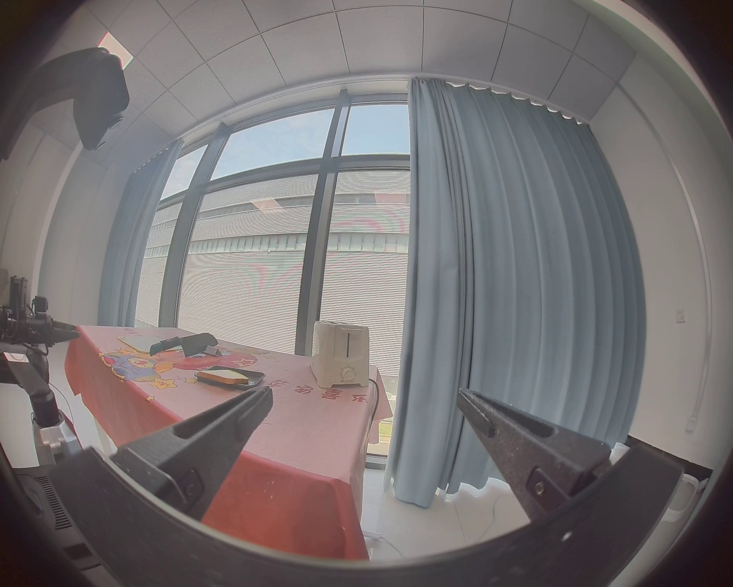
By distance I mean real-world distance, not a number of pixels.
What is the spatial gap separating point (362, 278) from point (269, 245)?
693 mm

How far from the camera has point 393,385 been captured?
3.378 feet

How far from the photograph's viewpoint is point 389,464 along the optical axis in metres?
0.790

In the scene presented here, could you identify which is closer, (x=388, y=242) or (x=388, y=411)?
(x=388, y=411)

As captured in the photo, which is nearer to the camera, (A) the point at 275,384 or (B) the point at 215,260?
(A) the point at 275,384

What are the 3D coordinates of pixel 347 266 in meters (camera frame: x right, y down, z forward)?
(-0.110, -0.160, 1.149)

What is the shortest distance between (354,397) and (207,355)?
51.6 cm

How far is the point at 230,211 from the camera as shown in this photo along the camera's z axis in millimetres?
1373

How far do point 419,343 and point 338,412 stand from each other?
0.574 metres

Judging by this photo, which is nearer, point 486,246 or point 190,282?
point 486,246

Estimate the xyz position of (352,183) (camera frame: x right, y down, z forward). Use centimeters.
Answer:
(-9.0, -73.8, 122.0)

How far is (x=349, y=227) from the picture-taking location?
1180 mm

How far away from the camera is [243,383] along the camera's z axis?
1.219 feet

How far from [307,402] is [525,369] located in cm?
99.1

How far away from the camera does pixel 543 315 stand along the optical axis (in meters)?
0.785

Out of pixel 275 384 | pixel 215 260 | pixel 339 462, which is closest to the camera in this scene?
pixel 339 462

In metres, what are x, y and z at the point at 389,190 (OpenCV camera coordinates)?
(0.146, -0.660, 1.172)

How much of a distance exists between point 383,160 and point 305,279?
36.73 inches

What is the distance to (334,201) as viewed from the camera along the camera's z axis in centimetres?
122.2

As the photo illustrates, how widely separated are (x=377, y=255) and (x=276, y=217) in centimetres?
77.7

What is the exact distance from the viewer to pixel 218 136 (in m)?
1.499

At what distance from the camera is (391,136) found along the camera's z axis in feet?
4.059

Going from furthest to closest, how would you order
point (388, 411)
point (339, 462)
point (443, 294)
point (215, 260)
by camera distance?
point (215, 260) > point (443, 294) > point (388, 411) > point (339, 462)
